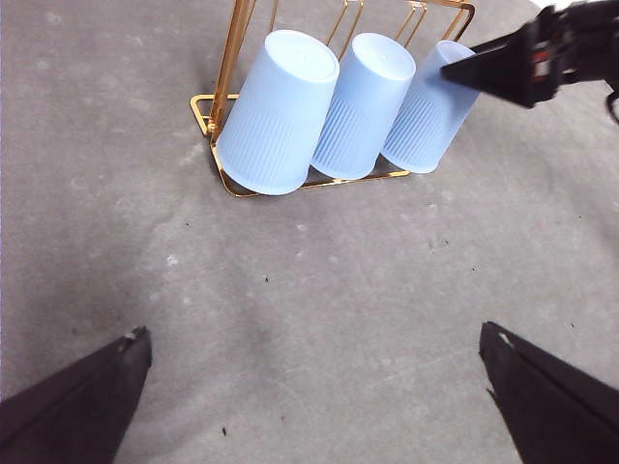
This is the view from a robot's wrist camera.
Q1. please estimate depth for the spot at (475, 294)
In centimetres, please. Just the number.
A1. 45.6

Q2. camera to the spot at (203, 322) distance pls
In centimetres, please. Just the number.
A2. 33.8

Q3. The spot at (417, 439) vs the spot at (533, 236): is the first one farther from the camera?
A3. No.

Q4. Measure how far the spot at (296, 97) and the spot at (475, 294) are from each other. In centimetres, please. Just the number.
A4. 28.3

Q5. In terms of depth, which comes first from the camera: the spot at (296, 97) or the spot at (260, 43)?
A5. spot at (296, 97)

Q6. What's the range from the camera to the spot at (464, 186), in centimetres? Just the number.
A6. 54.4

Q7. Distance, the spot at (260, 43) to the spot at (203, 322), in centimetres? Just the number.
A7. 37.1

